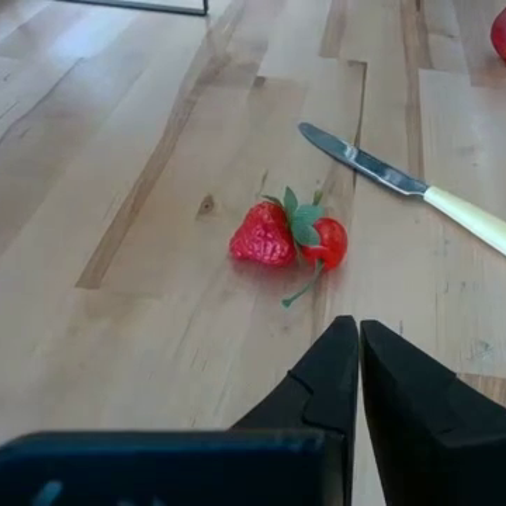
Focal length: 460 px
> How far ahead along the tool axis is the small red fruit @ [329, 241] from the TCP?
4.7 inches ahead.
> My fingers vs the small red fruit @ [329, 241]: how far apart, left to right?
Just about 0.2 inches to the left.
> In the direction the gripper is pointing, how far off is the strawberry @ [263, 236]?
Still 4.5 inches.
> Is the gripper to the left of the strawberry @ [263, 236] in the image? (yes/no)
No
